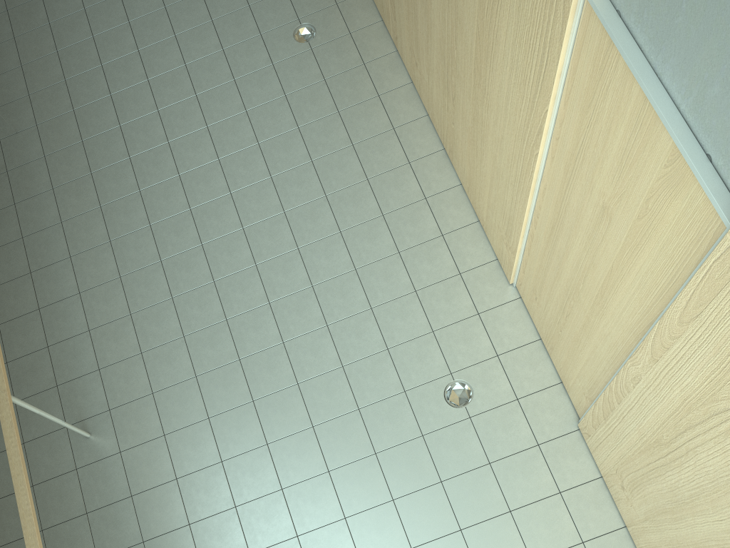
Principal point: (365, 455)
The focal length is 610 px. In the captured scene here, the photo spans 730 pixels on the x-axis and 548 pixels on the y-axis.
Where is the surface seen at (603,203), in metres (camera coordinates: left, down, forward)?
(-0.99, -1.05, 2.51)

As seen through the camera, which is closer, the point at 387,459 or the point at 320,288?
the point at 387,459

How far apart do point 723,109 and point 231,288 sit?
324 cm

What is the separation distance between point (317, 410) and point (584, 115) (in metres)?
2.25

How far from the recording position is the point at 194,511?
3.94 metres

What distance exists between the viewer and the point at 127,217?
179 inches

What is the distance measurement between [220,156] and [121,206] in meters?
0.84

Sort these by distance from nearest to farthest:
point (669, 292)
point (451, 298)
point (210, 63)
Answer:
point (669, 292)
point (451, 298)
point (210, 63)

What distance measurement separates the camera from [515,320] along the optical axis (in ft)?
13.1

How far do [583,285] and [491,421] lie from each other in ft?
3.57

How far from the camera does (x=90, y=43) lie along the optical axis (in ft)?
16.4

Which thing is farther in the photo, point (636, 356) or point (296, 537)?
point (296, 537)

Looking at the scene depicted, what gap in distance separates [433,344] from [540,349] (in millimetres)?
690

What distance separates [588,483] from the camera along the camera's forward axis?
369cm

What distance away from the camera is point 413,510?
3.77 meters

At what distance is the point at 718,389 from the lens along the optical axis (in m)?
2.15

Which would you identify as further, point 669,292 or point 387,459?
point 387,459

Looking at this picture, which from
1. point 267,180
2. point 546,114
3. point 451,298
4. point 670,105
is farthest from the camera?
point 267,180

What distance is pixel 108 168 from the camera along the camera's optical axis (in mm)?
4677

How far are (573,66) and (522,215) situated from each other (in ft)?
3.36

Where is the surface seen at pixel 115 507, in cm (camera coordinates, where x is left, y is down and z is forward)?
(166, 35, 401)

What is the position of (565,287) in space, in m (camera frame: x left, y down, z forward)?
(-1.07, -0.89, 3.22)

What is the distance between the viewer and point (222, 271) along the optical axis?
171 inches
